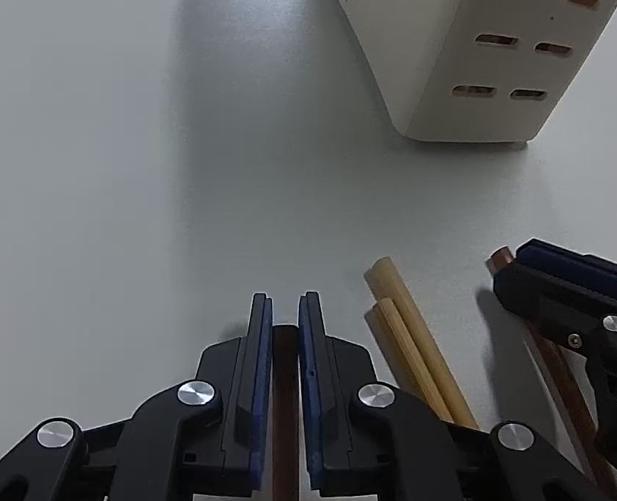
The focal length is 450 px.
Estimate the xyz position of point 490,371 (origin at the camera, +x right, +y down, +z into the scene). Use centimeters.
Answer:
(6.1, 4.2, 13.8)

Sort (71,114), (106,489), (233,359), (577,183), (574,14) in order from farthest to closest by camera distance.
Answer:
(577,183)
(71,114)
(574,14)
(233,359)
(106,489)

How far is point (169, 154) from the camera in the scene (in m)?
0.159

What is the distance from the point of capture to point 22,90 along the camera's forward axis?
0.164 m

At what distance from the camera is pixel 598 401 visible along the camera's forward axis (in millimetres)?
92

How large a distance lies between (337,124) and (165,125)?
0.228 ft

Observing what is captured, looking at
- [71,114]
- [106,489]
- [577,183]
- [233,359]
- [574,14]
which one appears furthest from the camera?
[577,183]

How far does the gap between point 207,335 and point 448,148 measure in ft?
0.409

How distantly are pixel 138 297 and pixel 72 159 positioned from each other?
6.4 centimetres

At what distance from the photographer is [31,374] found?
11.4 centimetres

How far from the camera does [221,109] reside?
174 mm

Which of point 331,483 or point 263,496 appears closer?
point 331,483

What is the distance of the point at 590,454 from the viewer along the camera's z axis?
123 millimetres

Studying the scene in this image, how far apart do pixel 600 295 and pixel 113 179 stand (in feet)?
0.557

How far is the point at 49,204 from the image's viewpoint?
0.141 m

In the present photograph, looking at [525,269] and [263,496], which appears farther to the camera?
[525,269]

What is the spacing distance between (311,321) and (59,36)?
0.193 meters

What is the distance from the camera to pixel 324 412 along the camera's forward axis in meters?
0.080

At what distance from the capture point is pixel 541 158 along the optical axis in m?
0.190

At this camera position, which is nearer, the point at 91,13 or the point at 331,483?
the point at 331,483

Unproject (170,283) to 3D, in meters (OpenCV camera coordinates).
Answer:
(-0.043, 0.011, 0.136)

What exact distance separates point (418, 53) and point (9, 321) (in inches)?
6.55

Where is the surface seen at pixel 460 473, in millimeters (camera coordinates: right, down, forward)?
(27, 40, 70)
